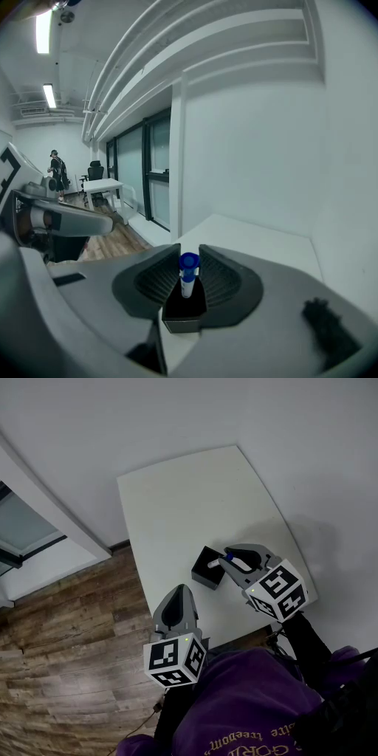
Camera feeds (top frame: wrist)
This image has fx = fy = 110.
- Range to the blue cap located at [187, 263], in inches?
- about 3.7 inches
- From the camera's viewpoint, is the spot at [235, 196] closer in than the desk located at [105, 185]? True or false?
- true
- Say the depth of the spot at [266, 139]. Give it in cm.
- about 47.9 centimeters
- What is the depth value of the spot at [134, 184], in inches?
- about 85.7 inches
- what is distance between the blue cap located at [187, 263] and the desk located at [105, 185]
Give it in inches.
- about 76.5 inches
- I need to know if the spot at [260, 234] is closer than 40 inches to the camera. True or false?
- true
